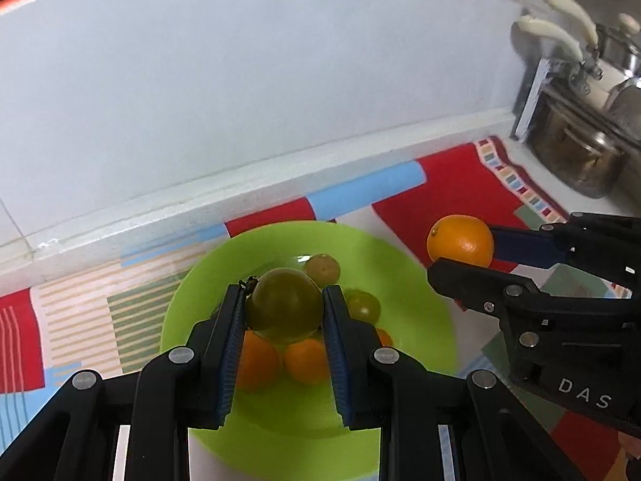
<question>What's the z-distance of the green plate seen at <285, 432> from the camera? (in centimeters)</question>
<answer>It's about 17.8 centimeters away.</answer>
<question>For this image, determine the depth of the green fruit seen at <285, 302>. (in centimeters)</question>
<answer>Roughly 10.4 centimeters from the viewpoint.</answer>
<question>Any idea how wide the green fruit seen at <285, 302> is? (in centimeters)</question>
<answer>That'd be about 2.6 centimeters.</answer>
